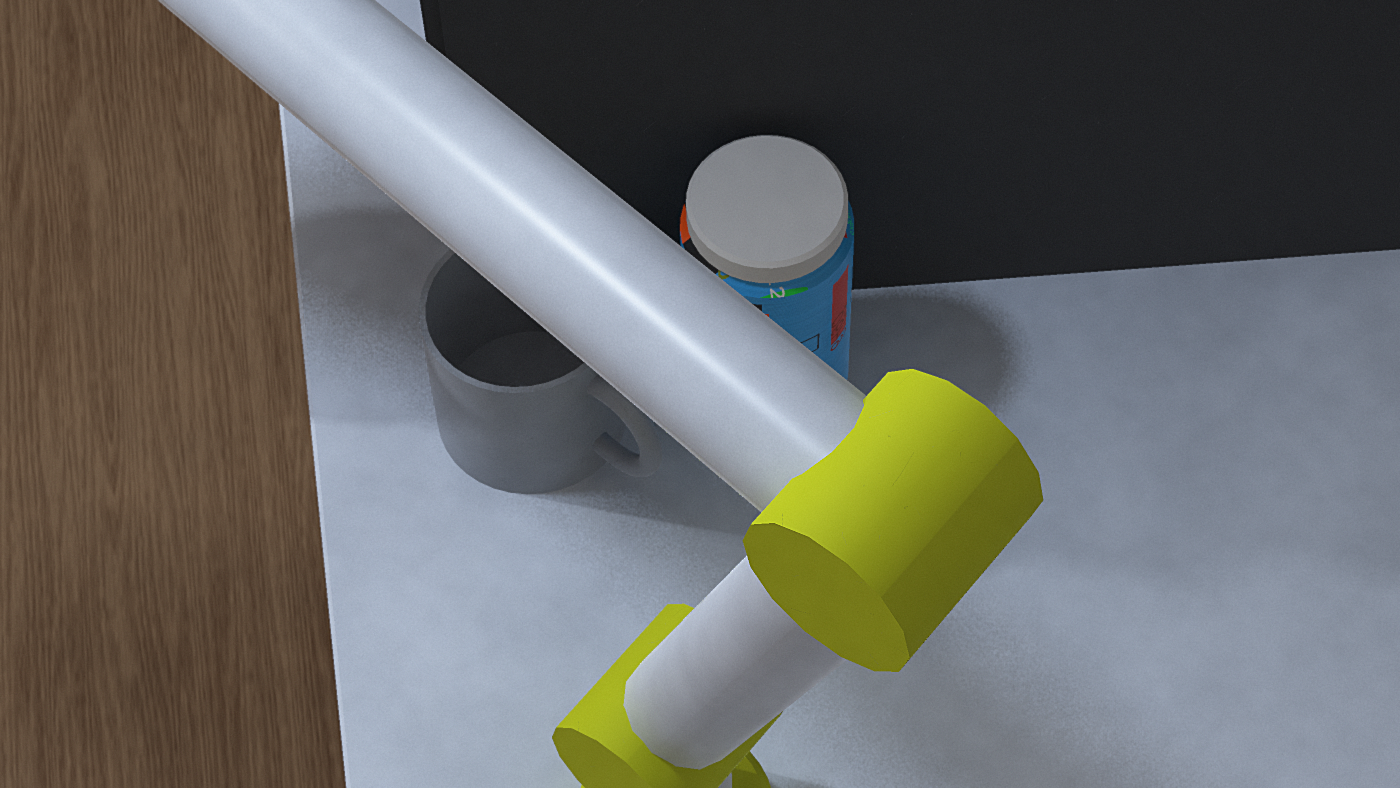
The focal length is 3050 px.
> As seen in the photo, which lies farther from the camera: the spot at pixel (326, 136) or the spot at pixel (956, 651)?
the spot at pixel (956, 651)
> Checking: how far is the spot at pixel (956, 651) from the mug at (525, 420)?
roughly 0.21 m
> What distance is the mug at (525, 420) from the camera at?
roughly 1.31 m
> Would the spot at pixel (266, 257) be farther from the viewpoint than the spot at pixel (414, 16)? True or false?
true
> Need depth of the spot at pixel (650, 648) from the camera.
roughly 1.16 m
